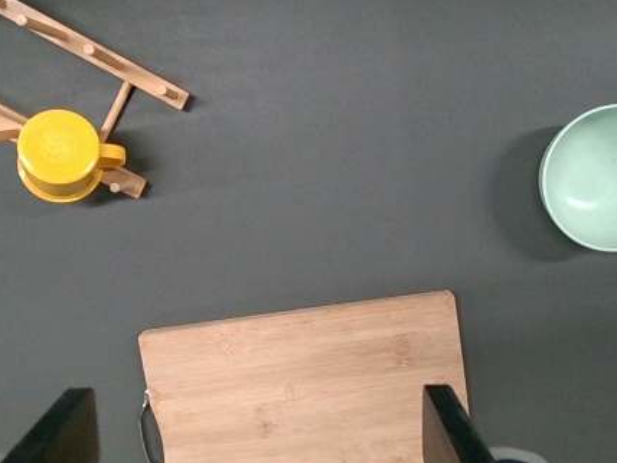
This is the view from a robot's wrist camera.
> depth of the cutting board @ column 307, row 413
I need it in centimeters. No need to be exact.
59 centimeters
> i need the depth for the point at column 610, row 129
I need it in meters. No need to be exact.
0.54 meters
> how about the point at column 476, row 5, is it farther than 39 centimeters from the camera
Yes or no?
yes
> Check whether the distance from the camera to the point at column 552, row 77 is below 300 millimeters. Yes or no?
no
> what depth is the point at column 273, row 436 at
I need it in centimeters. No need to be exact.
60 centimeters
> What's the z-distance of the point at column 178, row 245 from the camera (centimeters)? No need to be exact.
59 centimeters
